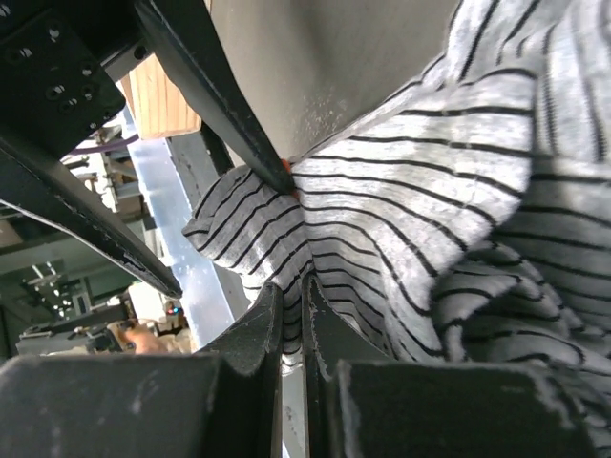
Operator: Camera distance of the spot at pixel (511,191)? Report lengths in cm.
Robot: 6.5
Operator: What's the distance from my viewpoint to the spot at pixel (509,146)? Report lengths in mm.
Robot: 65
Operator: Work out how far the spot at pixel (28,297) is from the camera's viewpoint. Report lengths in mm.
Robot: 3664
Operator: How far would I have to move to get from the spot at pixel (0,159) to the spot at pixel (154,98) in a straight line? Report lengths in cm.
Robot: 18.8
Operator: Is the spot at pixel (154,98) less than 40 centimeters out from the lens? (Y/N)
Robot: Y.
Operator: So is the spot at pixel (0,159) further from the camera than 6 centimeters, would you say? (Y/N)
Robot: Y.
